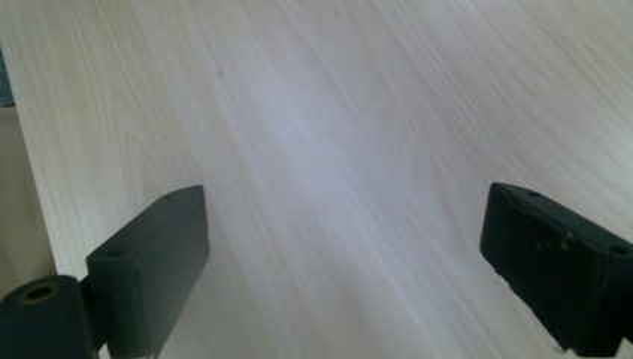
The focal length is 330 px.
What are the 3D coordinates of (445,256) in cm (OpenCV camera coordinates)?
(8.4, 5.0, 20.9)

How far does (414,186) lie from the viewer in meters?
0.223

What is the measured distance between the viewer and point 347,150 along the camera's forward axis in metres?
0.232

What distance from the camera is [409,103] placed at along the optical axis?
243mm

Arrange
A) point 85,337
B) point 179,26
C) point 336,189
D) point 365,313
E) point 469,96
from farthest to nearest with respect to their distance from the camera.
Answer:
point 179,26, point 469,96, point 336,189, point 365,313, point 85,337

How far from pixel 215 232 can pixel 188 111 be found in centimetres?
9.4

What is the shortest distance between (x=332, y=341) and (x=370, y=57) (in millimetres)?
205

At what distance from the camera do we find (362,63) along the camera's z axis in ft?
0.832

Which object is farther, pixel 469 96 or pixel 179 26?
pixel 179 26

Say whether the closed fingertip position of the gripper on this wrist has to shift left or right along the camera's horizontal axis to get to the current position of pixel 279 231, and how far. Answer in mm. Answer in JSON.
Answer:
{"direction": "left", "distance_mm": 33}

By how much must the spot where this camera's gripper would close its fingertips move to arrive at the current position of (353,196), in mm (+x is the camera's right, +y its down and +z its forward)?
(16, 5, 109)

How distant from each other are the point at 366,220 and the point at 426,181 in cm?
5.0

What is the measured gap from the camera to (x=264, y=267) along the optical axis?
208 mm

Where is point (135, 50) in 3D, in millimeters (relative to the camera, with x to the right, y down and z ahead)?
(-145, -104, 259)

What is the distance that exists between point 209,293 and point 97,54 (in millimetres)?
210

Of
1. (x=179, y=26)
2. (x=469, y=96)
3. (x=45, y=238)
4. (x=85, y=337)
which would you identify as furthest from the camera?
(x=45, y=238)

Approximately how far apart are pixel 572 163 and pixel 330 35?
203 mm

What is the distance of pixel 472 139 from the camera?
0.233 meters

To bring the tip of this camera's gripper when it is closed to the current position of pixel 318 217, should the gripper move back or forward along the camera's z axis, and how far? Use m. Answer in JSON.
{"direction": "forward", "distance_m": 0.105}

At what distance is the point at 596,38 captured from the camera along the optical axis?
10.18 inches

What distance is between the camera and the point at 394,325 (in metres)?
0.197

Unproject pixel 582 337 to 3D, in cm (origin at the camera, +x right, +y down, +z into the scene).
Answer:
(5.4, 3.2, 6.6)

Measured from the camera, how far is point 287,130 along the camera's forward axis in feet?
0.776

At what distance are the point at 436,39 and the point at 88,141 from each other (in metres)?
0.277

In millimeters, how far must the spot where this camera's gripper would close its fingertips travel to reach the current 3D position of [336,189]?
111

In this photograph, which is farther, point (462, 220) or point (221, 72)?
point (221, 72)
